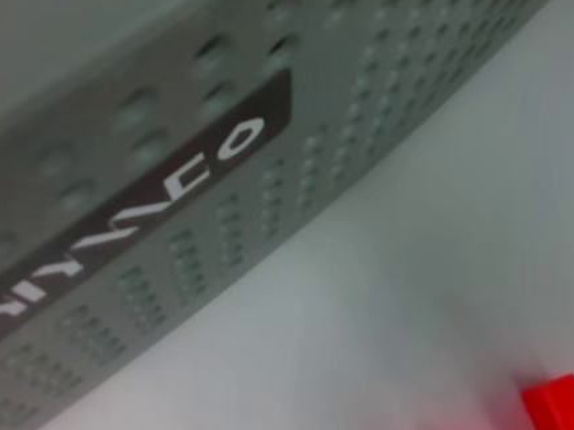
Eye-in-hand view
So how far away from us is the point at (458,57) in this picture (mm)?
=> 180
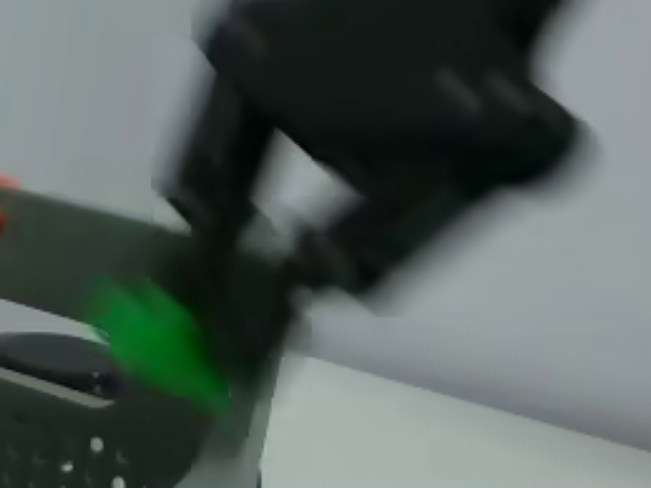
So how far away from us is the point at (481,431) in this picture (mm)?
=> 907
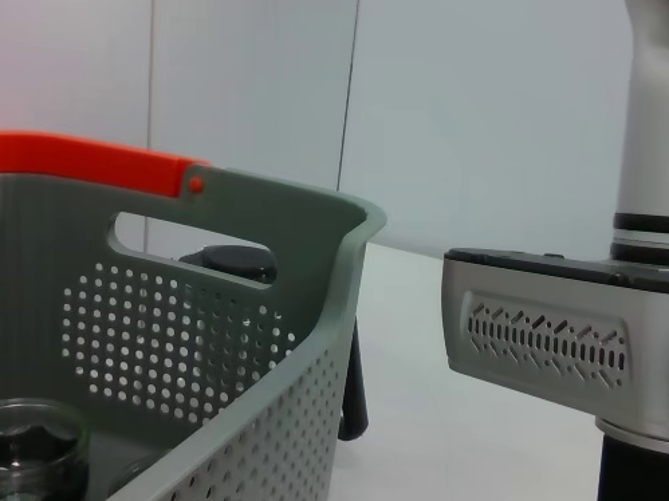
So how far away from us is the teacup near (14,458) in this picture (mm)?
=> 459
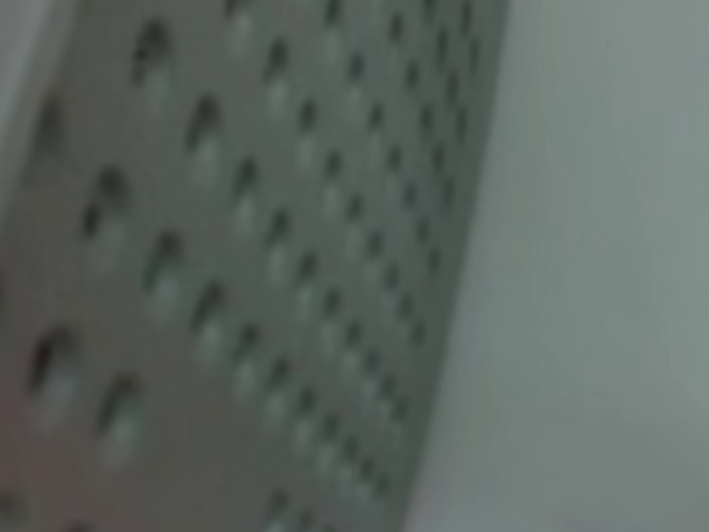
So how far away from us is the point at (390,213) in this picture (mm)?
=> 153
